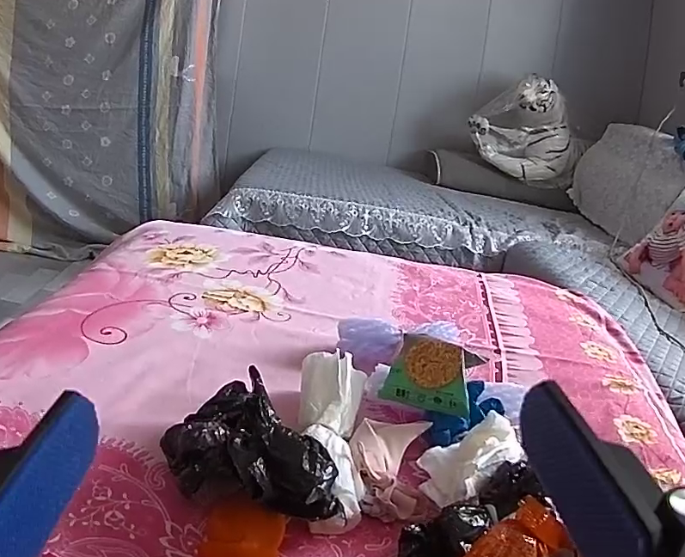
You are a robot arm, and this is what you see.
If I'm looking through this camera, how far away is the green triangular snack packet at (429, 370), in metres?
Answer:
0.431 metres
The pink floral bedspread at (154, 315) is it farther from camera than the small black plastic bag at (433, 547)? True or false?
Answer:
True
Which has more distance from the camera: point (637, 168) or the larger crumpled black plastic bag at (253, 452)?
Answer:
Point (637, 168)
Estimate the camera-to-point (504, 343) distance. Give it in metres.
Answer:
0.610 metres
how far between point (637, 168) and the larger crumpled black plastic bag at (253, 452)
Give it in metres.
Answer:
2.203 metres
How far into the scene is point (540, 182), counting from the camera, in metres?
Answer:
2.351 metres
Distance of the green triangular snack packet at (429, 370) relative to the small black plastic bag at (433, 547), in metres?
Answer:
0.164 metres
